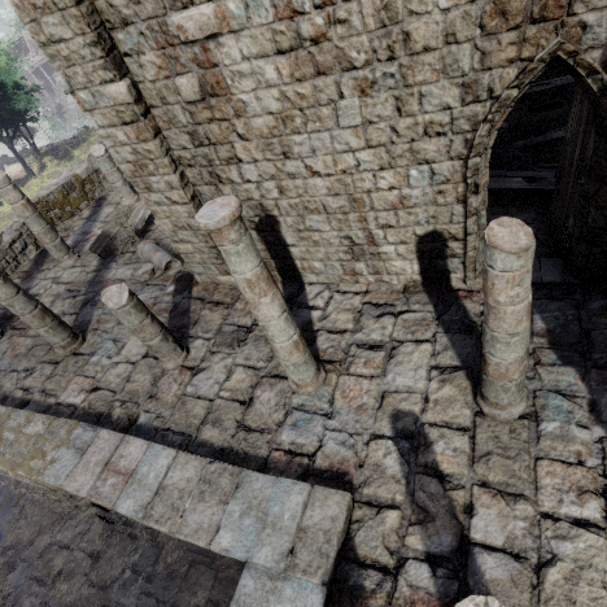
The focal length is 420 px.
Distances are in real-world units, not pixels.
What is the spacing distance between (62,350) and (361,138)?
9005 mm

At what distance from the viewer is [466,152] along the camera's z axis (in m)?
6.72

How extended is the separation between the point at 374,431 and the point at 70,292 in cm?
1101

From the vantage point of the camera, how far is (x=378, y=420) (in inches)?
275

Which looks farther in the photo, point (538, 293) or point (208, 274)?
point (208, 274)

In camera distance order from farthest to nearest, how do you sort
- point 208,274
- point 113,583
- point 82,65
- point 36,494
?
point 208,274 → point 36,494 → point 82,65 → point 113,583

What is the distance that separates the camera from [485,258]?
15.0 ft

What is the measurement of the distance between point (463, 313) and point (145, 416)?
22.3 ft

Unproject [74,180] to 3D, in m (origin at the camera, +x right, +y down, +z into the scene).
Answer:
(-9.34, -4.97, 17.67)

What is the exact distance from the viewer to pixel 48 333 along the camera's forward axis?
412 inches

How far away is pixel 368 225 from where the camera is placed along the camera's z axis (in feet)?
27.6

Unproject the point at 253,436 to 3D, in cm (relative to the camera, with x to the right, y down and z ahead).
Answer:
(-90, 245, 753)

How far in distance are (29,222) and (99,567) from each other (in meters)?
11.0

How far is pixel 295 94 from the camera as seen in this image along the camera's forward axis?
700cm

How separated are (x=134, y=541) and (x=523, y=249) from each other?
7536 millimetres

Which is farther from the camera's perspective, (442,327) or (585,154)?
(442,327)

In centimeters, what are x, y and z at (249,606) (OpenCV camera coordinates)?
(-70, 401, 530)

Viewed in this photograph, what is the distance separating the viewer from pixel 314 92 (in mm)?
6875

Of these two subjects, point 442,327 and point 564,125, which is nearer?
point 442,327

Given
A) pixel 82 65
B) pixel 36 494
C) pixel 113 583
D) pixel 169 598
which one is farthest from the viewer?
pixel 36 494

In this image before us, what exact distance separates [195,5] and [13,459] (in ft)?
29.2

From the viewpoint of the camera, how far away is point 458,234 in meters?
7.85

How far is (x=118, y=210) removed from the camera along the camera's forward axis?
1563cm
